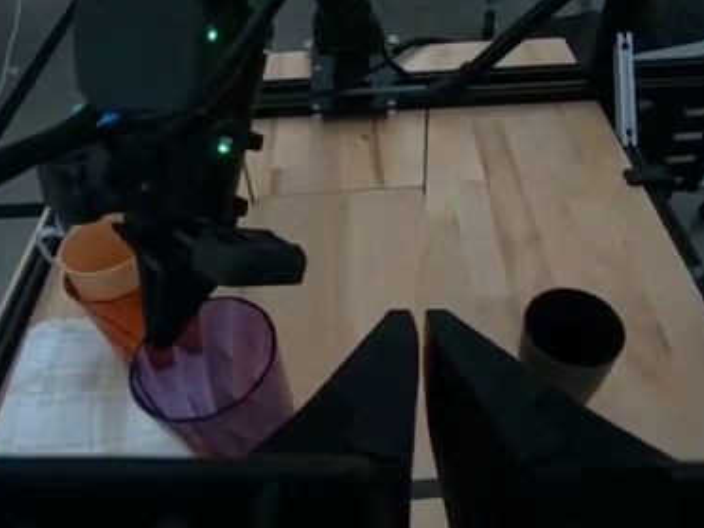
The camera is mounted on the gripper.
camera depth of the surface at (515, 163) (centimetres) = 80
range the surface at (528, 269) to the surface at (133, 23) (centimetres) = 52
Euclidean the surface at (515, 163)–the surface at (500, 441) (centimetres) = 78
the surface at (165, 42) distance from lens (centimetres) = 27
